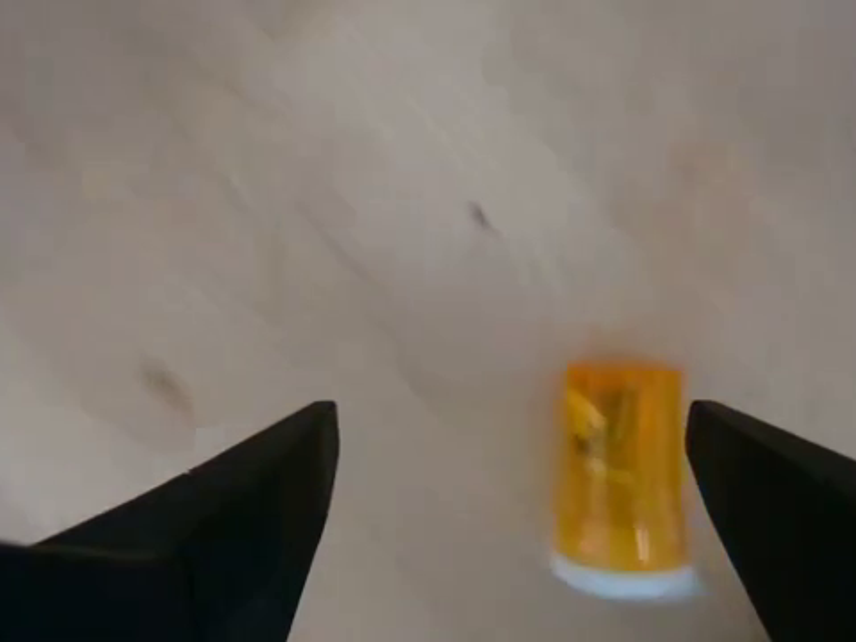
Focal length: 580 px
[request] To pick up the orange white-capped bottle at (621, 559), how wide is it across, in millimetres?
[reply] 44 mm.
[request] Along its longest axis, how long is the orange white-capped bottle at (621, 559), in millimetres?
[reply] 86 mm.
